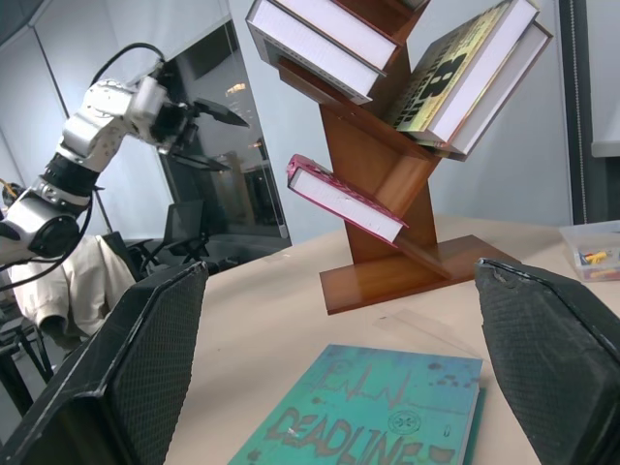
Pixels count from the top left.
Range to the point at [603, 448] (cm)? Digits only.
6.2
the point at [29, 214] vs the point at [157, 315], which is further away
point at [29, 214]
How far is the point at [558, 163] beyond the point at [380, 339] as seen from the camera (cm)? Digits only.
38.4
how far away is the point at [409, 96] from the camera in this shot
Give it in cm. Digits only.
54.1
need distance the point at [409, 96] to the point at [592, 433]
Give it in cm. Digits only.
54.2
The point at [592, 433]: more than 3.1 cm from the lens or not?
Yes.
